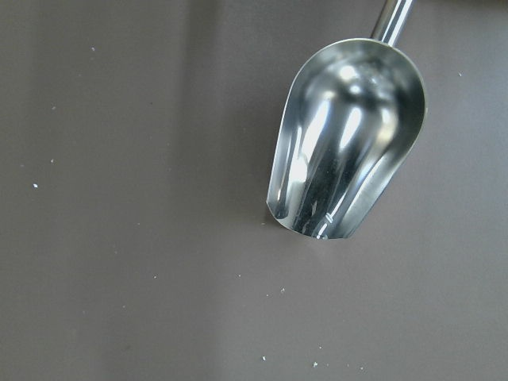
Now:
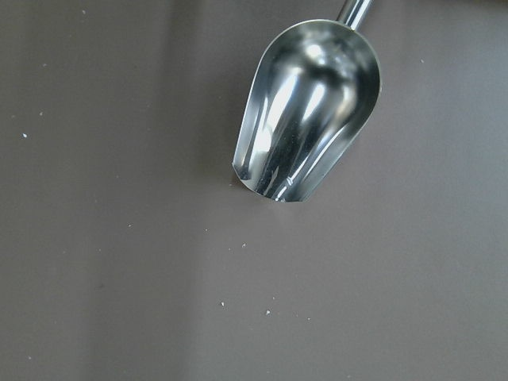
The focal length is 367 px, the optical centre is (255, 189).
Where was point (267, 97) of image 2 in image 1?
[299, 126]
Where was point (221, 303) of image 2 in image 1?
[263, 357]
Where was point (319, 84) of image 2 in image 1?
[355, 108]
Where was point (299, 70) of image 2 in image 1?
[332, 94]
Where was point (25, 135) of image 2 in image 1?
[35, 185]
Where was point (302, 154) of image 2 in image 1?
[342, 186]
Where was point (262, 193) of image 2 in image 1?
[300, 231]
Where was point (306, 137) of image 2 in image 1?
[345, 167]
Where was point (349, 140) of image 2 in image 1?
[394, 167]
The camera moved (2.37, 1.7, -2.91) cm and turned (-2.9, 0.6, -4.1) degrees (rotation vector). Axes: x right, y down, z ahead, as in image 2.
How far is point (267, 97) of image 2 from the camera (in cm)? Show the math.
In image 1: (299, 126)
Lens distortion: small
With the camera's turn undone = (299, 126) rotated by (2.9, -0.6, 4.1) degrees = (301, 110)
Shift in x = 301 − 267 = 34 px
Pixels from centre = 301 − 255 = 46 px
Depth = (focal length × move right − pixels from centre × move ahead) / shift = (367 × 2.37 − 46 × (-2.91)) / 34 = (869.79 − (-133.86)) / 34 = 1003.65 / 34 = 29.5 cm
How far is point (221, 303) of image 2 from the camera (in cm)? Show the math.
In image 1: (263, 357)
Lens distortion: small
With the camera's turn undone = (263, 357) rotated by (2.9, -0.6, 4.1) degrees = (248, 335)
Shift in y = 335 − 303 = 32 px
Pixels from centre = 335 − 189 = 146 px
Depth = (focal length × move down − pixels from centre × move ahead) / shift = (367 × 1.7 − 146 × (-2.91)) / 32 = (623.9 − (-424.86)) / 32 = 1048.76 / 32 = 32.8 cm
